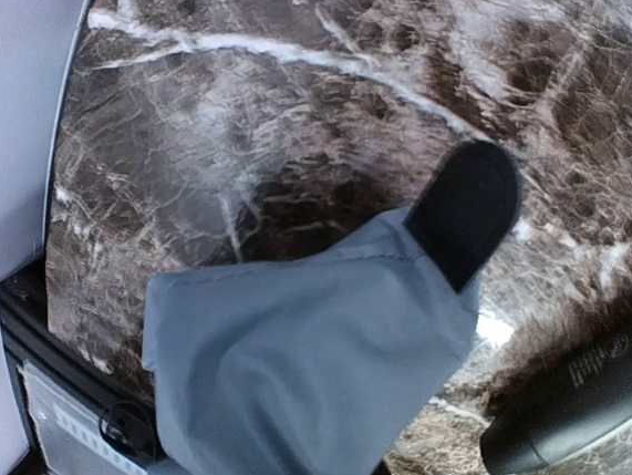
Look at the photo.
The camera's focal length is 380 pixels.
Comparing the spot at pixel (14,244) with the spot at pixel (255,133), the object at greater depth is the spot at pixel (14,244).
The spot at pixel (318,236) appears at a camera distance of 5 in.
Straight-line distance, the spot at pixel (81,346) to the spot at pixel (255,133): 7 in.
